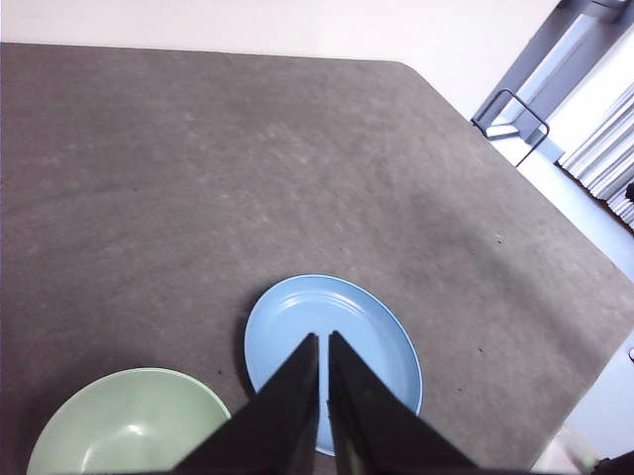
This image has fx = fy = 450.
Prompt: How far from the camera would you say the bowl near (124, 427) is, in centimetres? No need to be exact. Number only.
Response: 36

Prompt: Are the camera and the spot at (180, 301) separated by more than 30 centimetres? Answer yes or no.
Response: Yes

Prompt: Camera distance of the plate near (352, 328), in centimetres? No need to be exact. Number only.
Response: 52

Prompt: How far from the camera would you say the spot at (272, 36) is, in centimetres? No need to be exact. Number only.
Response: 86

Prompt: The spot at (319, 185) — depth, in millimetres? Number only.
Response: 678

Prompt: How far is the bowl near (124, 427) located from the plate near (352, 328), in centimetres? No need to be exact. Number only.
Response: 25

